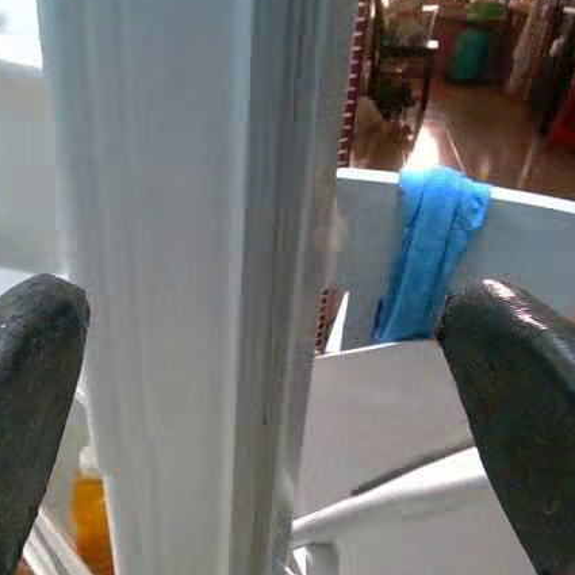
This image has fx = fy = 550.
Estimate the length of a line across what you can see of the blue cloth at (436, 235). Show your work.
True size ~ 23.4 cm
Opposite edges: (419, 336), (448, 169)
Size in the image = sqrt((448 - 419)**2 + (336 - 169)**2) = 169 px
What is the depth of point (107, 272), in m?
0.25
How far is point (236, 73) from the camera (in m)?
0.24
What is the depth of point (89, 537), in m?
0.49
